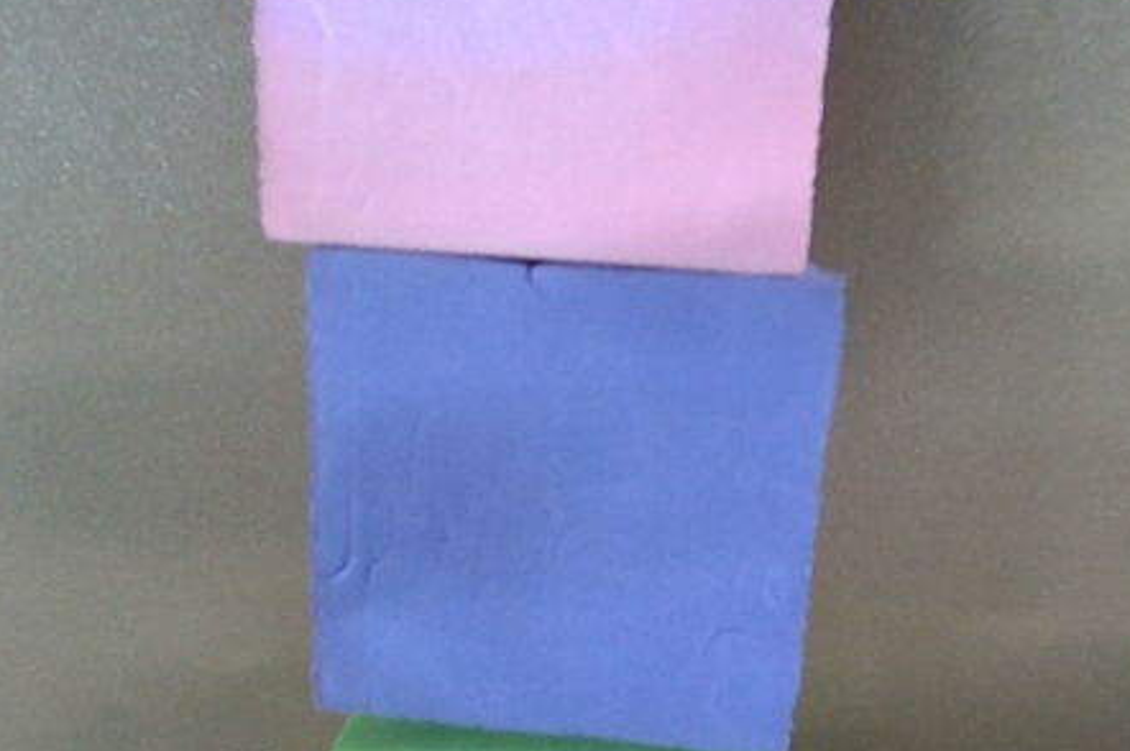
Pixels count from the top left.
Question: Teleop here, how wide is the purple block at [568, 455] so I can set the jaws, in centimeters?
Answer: Best guess: 5.8 cm.

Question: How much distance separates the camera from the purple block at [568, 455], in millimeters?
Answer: Estimated at 113 mm.

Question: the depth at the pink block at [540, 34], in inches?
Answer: Depth: 4.0 in.

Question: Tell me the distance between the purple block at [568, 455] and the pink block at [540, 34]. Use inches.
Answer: The distance is about 1.8 in.

